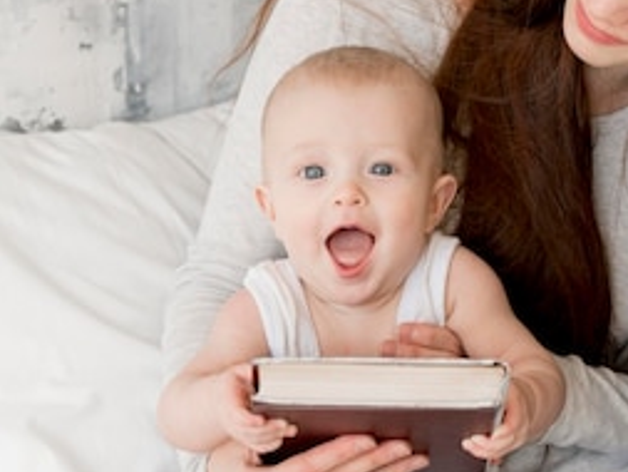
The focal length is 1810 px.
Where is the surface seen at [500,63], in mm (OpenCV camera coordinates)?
(163, -152, 1578)

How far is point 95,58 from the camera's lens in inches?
70.1

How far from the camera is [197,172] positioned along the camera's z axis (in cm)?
176

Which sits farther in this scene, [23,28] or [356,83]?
[23,28]

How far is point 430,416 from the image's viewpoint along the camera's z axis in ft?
4.21

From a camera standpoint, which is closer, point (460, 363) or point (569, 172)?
point (460, 363)

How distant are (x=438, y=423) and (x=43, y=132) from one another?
606 mm

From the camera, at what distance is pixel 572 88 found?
62.0 inches

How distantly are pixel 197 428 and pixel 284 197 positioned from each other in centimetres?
19

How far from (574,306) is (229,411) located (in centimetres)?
42

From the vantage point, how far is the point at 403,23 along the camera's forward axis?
5.32 ft

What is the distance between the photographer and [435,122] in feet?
4.77

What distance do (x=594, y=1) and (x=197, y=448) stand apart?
475 millimetres

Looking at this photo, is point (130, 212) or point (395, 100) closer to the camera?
point (395, 100)

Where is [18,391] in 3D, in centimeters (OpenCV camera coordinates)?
(-25, 13, 157)

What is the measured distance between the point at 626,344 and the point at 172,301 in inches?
17.5

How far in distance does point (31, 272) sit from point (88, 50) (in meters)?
0.26

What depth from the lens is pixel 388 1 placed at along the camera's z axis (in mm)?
1624

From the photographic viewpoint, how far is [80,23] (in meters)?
1.75

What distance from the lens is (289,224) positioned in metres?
1.41

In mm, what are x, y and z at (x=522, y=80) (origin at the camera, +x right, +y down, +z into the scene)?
(183, -136, 1578)
